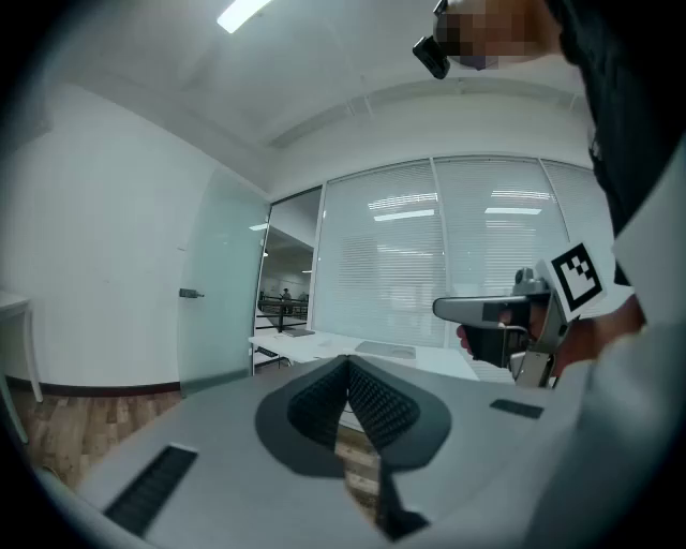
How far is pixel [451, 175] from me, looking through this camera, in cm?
I'd say 106.2 centimeters.
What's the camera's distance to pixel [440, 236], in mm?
About 1051 millimeters.
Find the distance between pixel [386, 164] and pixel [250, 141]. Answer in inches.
The distance is about 77.8 inches.
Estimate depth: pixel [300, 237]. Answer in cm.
Maybe 290.7 centimeters.
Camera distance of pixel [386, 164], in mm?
The camera is 1299 millimeters from pixel [386, 164].
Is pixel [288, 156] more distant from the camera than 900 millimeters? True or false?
true
